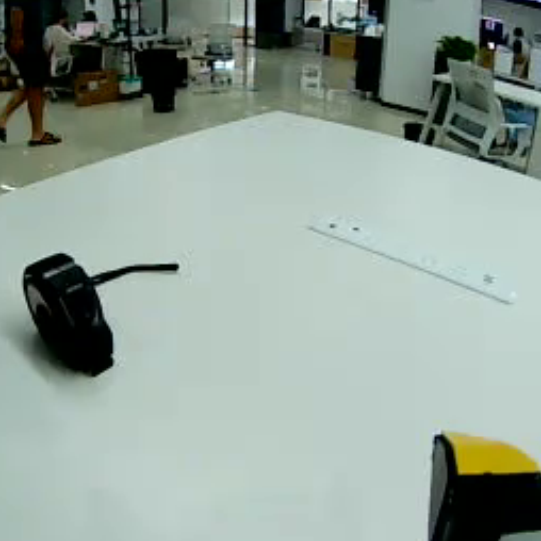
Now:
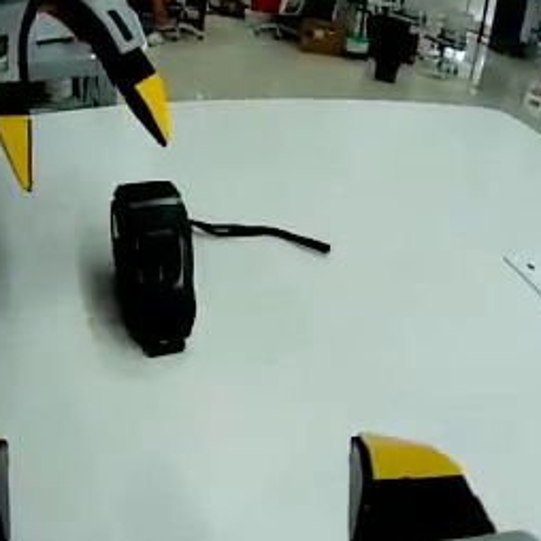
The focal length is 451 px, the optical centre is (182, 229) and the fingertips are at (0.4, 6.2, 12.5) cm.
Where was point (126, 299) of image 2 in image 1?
[61, 342]
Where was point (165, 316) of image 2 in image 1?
[94, 344]
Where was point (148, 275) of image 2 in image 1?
[77, 319]
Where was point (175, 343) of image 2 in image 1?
[106, 361]
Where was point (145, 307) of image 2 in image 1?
[80, 342]
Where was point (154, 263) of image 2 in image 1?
[78, 309]
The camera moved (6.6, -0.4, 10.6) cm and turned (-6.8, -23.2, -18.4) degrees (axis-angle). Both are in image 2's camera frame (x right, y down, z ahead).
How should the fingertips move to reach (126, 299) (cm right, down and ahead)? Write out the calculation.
Match in image 1: (61, 342)
Lens distortion: too large to triangulate
Estimated depth ≈ 27.7 cm
Right of the camera = (x − centre x) × depth / focal length = (126 − 182) × 27.7 / 451 = -3.4 cm
Down from the camera = (y − centre y) × depth / focal length = (299 − 229) × 27.7 / 451 = 4.3 cm
Offset = (right, down, depth) − fingertips = (-3.4, 4.3, 27.7) − (0.4, 6.2, 12.5) = (-3.8, -1.9, 15.2) cm
Would the fingertips close on that exact spot? no
